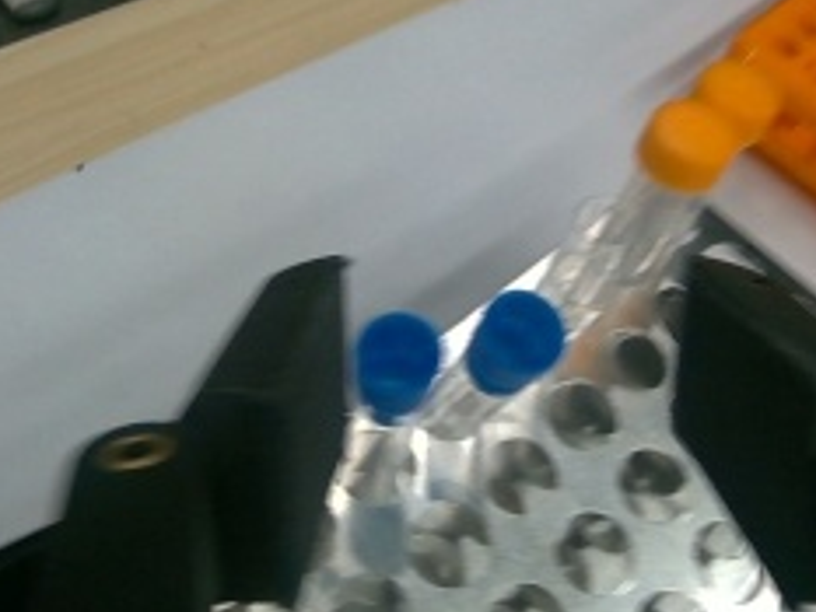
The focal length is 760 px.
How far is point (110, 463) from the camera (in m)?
0.065
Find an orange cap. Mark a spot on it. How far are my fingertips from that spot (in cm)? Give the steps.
Where the fingertips would meet: at (509, 316), depth ≈ 11.4 cm
Orange cap: at (695, 141), depth ≈ 17.2 cm
Ahead = object depth - fingertip depth = 17.2 - 11.4 = 5.8 cm
Right of the fingertips ≈ 4.7 cm
Down from the fingertips ≈ -3.6 cm
Distance = √(ahead² + right² + down²) = √(5.8² + 4.7² + (-3.6)²) = 8.3 cm
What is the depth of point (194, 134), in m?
0.308
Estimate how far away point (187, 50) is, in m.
0.362
